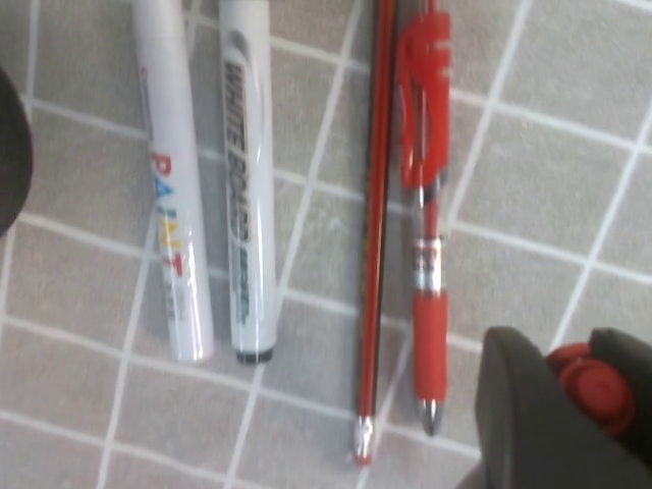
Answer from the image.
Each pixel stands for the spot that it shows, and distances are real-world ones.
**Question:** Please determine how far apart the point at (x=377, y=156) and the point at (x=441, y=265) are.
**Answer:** About 4.2 cm.

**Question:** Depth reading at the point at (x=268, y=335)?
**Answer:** About 21.1 cm.

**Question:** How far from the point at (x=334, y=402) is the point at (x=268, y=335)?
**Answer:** About 4.1 cm.

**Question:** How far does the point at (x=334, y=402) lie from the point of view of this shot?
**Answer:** About 22.9 cm.

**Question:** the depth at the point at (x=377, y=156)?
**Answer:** About 20.0 cm.

